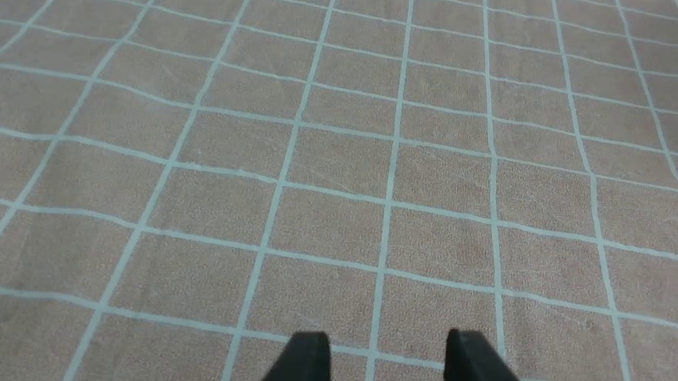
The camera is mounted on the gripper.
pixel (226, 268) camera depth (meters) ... 0.275
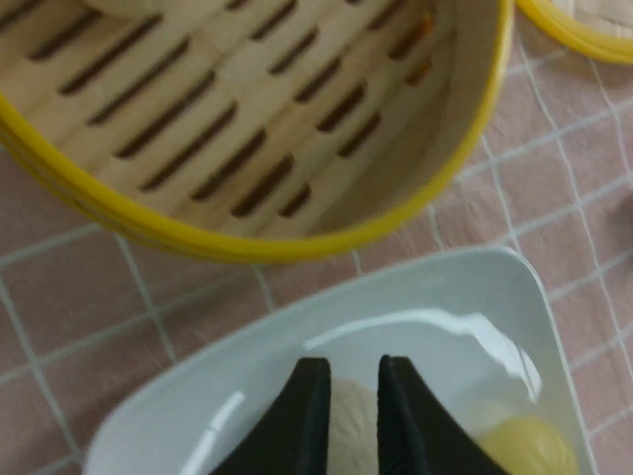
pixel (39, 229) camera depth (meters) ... 0.237
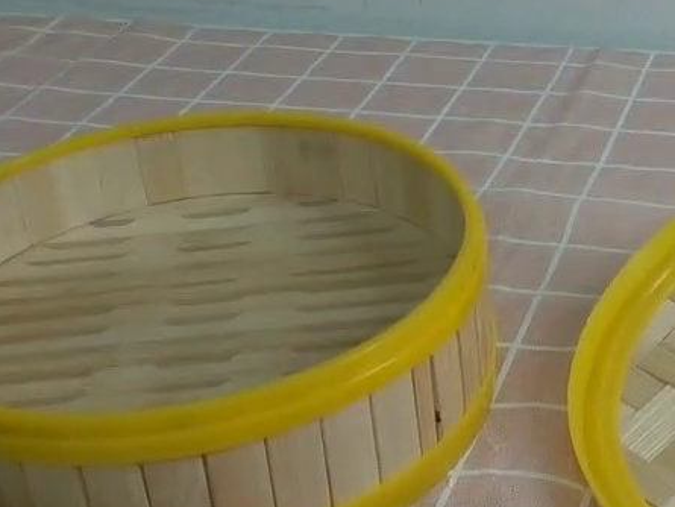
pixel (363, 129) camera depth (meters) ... 0.575
